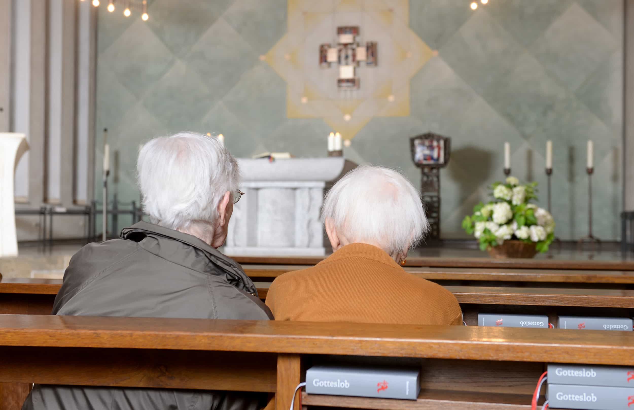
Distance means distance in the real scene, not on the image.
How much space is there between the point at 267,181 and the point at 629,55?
214 inches

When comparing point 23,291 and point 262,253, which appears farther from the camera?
point 262,253

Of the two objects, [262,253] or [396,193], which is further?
[262,253]

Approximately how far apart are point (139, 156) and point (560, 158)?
7262 mm

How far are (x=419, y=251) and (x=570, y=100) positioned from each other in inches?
116

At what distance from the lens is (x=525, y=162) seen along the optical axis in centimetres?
781

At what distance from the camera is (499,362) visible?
1075 millimetres

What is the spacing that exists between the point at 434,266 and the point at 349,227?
1761 mm

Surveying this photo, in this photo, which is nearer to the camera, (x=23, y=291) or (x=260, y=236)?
(x=23, y=291)

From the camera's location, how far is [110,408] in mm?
1193

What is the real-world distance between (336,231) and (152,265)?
523 millimetres

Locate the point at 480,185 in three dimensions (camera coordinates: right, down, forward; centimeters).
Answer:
(217, -25, 794)

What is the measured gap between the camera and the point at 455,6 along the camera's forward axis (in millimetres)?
8016

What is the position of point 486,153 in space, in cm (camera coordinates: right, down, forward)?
(224, -68, 789)

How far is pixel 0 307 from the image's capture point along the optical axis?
78.9 inches

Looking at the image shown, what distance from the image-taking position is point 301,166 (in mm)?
4516

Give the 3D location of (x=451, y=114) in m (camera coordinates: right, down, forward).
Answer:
(1.79, -1.20, 7.95)

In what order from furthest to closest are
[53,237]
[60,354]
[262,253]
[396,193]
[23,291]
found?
[53,237] > [262,253] > [23,291] > [396,193] > [60,354]

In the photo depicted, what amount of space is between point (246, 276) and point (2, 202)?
3429 millimetres

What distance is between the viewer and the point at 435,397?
1.02 metres

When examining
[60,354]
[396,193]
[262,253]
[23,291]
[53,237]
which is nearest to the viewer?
[60,354]

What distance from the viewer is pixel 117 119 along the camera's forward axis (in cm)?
873

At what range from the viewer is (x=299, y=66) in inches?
328
